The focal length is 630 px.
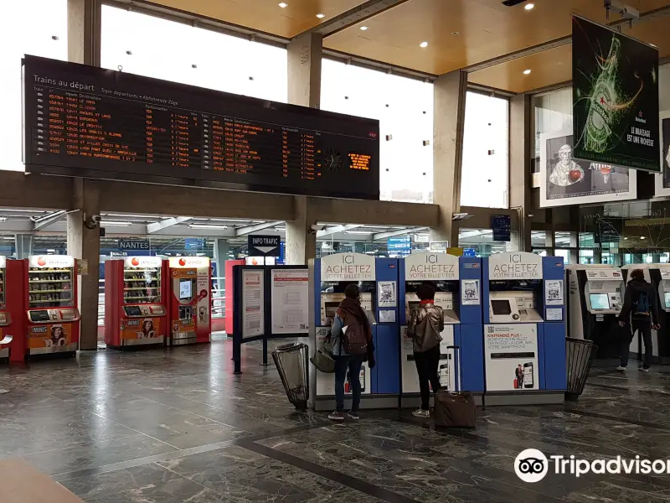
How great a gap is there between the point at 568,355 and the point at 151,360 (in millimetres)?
6696

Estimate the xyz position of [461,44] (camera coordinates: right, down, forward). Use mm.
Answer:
(2817, -4616, 14043)

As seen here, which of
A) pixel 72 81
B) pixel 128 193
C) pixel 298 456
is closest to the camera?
pixel 298 456

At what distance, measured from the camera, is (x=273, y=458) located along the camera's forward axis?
16.4ft

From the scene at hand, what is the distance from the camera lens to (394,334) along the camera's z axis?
22.5 feet

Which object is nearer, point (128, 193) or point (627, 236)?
point (128, 193)

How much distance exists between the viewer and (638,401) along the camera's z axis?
717 centimetres

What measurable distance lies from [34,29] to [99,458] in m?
8.81

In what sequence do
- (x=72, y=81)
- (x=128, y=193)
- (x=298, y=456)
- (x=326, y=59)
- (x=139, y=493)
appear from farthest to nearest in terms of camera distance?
(x=326, y=59), (x=128, y=193), (x=72, y=81), (x=298, y=456), (x=139, y=493)

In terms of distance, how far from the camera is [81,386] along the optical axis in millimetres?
8132

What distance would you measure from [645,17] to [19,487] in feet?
45.8

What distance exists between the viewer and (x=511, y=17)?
12467mm

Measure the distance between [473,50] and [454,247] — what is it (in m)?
4.61

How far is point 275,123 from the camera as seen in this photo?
11626 mm

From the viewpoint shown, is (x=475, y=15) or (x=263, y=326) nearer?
(x=263, y=326)

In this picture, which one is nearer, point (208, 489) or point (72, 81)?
point (208, 489)

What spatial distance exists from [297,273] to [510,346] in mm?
4065

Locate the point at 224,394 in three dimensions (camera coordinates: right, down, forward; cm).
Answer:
(-135, 174, 761)

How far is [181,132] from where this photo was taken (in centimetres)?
1053

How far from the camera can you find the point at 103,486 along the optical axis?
4340 mm

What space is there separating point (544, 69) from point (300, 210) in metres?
7.76

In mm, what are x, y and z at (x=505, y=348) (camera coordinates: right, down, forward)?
(1885, 1070, 6954)

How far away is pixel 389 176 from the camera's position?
52.4 ft
